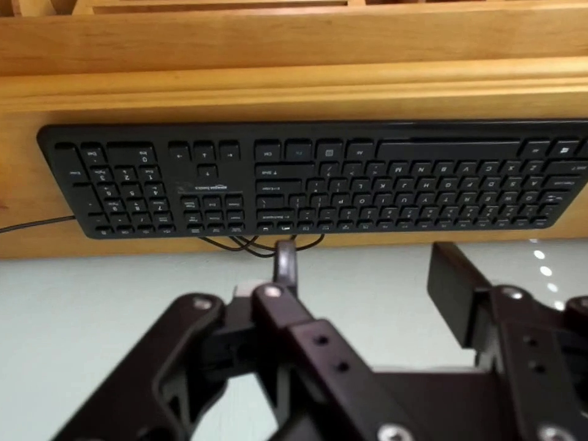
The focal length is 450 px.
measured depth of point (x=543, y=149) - 14.3 in
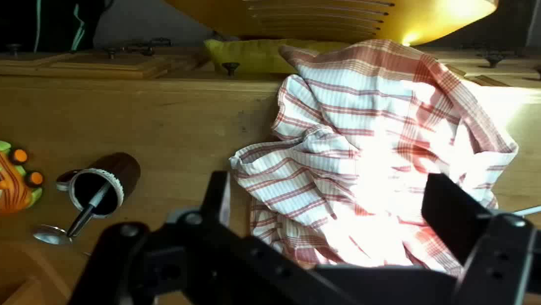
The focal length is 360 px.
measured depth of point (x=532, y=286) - 4.6 in
